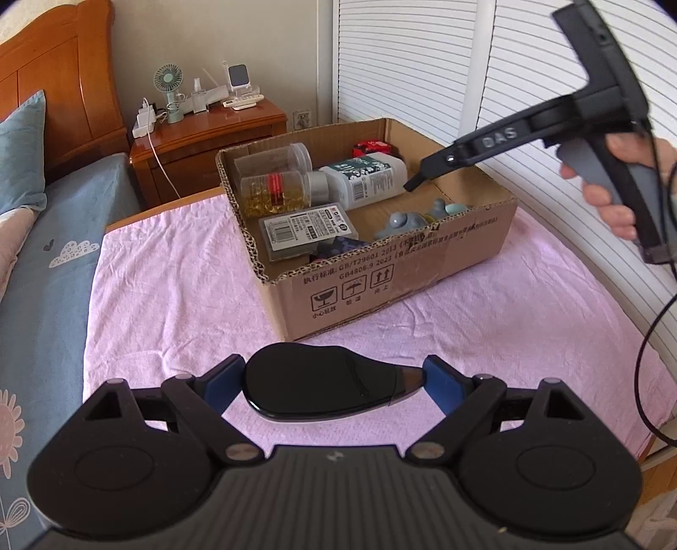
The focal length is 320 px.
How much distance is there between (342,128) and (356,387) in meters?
0.373

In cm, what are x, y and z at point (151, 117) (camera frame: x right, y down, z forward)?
(-59.3, -53.9, 79.0)

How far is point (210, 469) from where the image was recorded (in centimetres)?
5.2

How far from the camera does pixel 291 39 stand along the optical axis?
3.204 feet

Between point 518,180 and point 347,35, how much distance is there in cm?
87.6

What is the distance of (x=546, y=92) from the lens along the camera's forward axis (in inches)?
15.88

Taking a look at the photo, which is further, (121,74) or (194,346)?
(121,74)

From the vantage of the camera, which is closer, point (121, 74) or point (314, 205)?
point (314, 205)

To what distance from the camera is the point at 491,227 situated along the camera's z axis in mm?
270

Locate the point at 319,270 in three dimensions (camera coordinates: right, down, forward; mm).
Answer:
(-10, -9, 203)

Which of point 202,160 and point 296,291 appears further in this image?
point 202,160

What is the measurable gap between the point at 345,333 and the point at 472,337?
111 millimetres

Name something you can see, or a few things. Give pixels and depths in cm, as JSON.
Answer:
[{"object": "cardboard box", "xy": [381, 279], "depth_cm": 24.4}, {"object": "pink cloth", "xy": [169, 288], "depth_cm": 29.3}, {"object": "black teardrop-shaped case", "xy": [322, 387], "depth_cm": 13.7}]

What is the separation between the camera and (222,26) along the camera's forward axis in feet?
2.691

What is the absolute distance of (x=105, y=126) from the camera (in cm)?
72.0

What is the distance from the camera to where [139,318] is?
0.268 m

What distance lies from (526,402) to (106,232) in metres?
0.497

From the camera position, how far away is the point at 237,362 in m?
0.136
